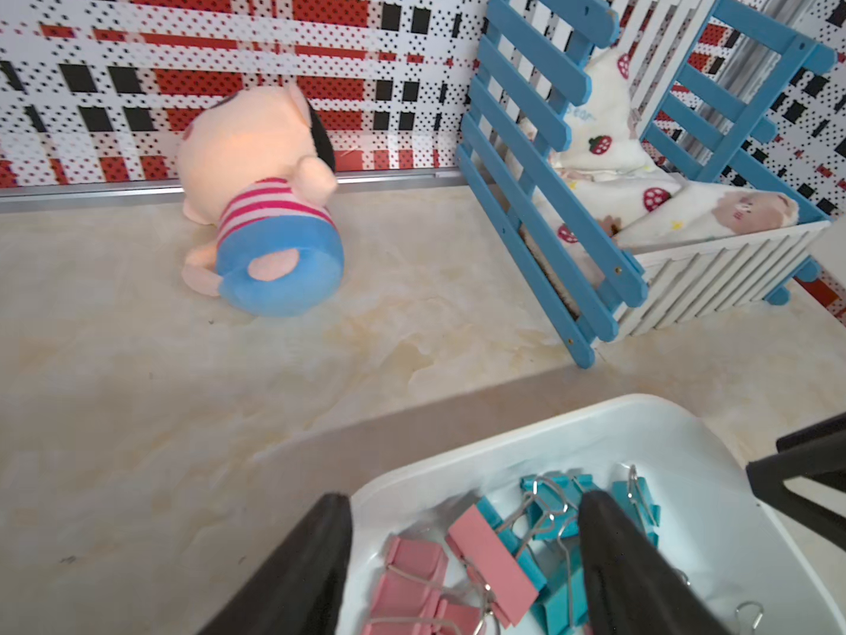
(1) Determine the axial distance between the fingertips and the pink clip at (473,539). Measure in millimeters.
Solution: 70 mm
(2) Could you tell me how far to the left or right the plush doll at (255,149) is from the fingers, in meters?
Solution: left: 0.141 m
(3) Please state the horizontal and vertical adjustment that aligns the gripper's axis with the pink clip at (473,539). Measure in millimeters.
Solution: right: 6 mm, down: 117 mm
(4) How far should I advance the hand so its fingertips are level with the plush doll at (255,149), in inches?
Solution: 8.8 in
